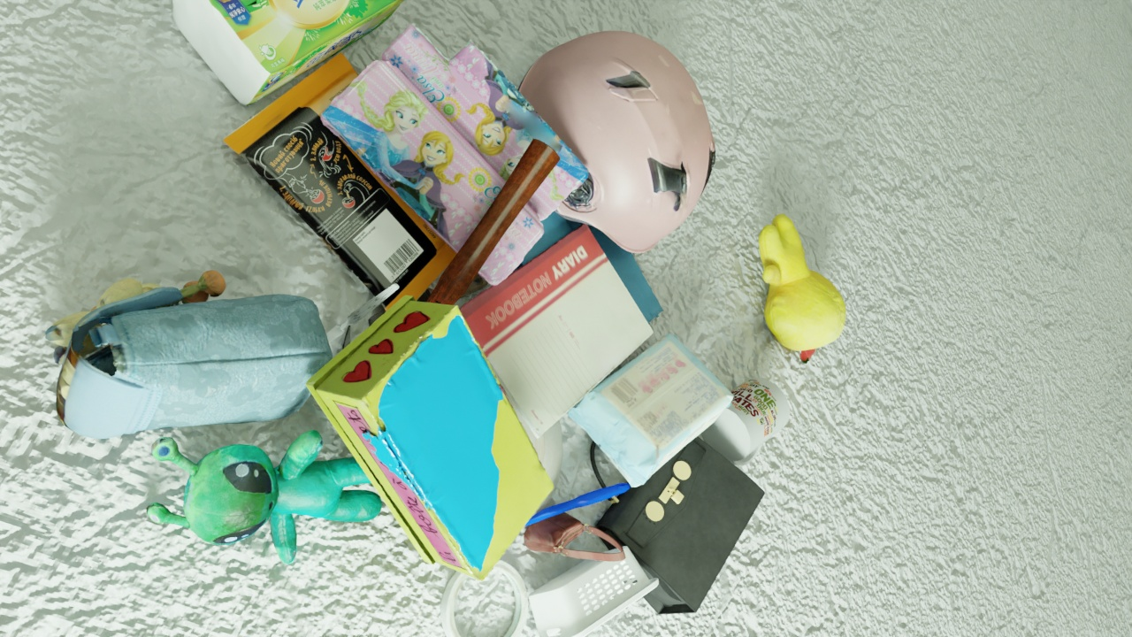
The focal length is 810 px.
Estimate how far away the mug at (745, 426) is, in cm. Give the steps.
Opposite edges: (776, 385), (722, 454)
Physical size across the line of sight ~ 11.0 cm
Size in the image = sqrt((776 - 722)**2 + (454 - 385)**2) = 88 px
Distance from the camera = focal length * physical size / size in the image = 810 * 11.0 / 88 = 101.2 cm
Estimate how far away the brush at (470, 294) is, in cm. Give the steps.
Opposite edges: (372, 310), (490, 286)
Physical size across the line of sight ~ 12.0 cm
Size in the image = sqrt((490 - 372)**2 + (310 - 286)**2) = 120 px
Distance from the camera = focal length * physical size / size in the image = 810 * 12.0 / 120 = 81.0 cm
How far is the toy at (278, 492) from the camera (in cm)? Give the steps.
Opposite edges: (147, 512), (382, 502)
Physical size across the line of sight ~ 19.4 cm
Size in the image = sqrt((382 - 147)**2 + (512 - 502)**2) = 235 px
Distance from the camera = focal length * physical size / size in the image = 810 * 19.4 / 235 = 66.9 cm
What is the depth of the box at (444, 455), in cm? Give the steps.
Opposite edges: (369, 328), (513, 542)
Physical size across the line of sight ~ 21.8 cm
Size in the image = sqrt((513 - 369)**2 + (542 - 328)**2) = 258 px
Distance from the camera = focal length * physical size / size in the image = 810 * 21.8 / 258 = 68.4 cm
